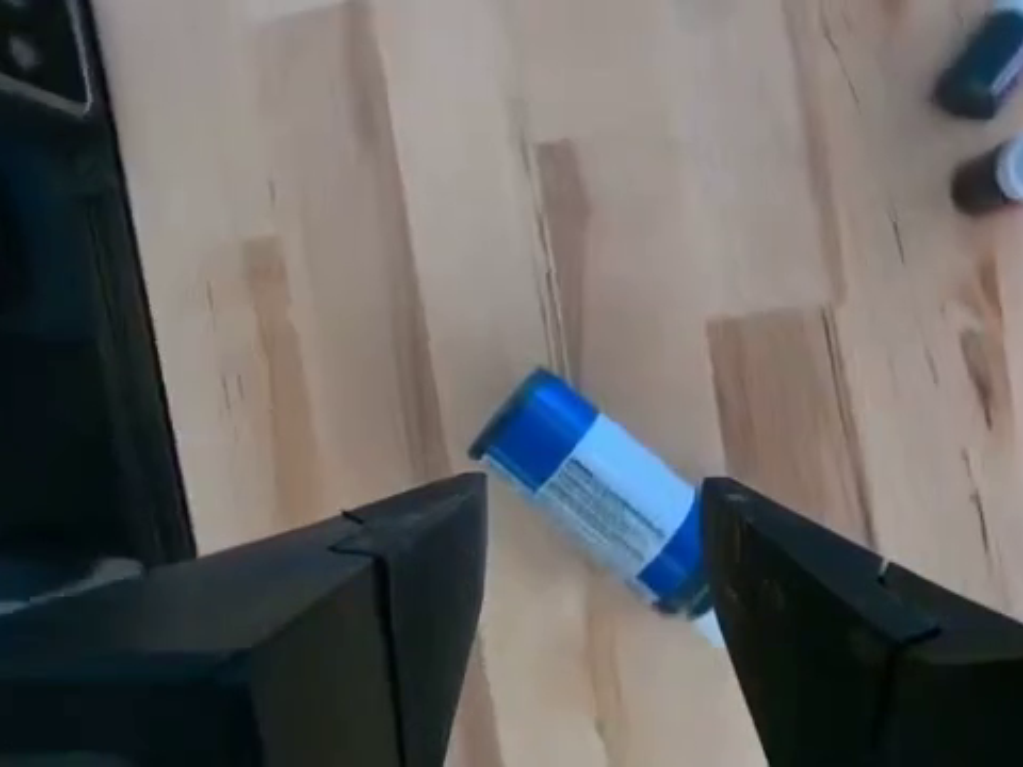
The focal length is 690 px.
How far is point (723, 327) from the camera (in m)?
0.217
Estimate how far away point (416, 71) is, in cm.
21.9
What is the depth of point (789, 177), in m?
0.211
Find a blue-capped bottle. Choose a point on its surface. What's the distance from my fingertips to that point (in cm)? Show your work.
Where the fingertips would meet: at (605, 505), depth ≈ 10.9 cm
Blue-capped bottle: at (597, 501), depth ≈ 18.3 cm
Forward = object depth - fingertip depth = 18.3 - 10.9 = 7.4 cm
Right of the fingertips ≈ 0.5 cm
Down from the fingertips ≈ 1.2 cm
Straight-line distance = √(forward² + right² + down²) = √(7.4² + 0.5² + 1.2²) = 7.5 cm
